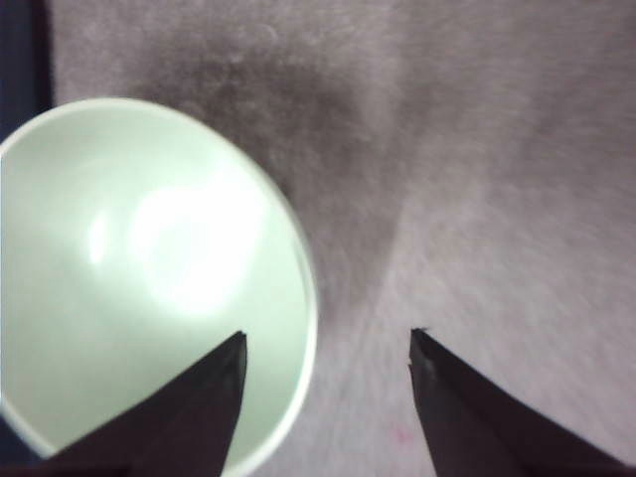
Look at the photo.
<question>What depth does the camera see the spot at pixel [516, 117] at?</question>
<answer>16.9 centimetres</answer>
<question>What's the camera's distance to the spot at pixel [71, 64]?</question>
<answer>20.3 centimetres</answer>
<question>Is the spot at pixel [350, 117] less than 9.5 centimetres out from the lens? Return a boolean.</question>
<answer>False</answer>
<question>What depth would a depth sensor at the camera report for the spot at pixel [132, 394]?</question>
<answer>20.0 centimetres</answer>
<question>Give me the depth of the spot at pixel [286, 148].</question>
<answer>18.8 centimetres</answer>
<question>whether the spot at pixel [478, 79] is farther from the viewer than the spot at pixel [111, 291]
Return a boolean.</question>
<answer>False</answer>
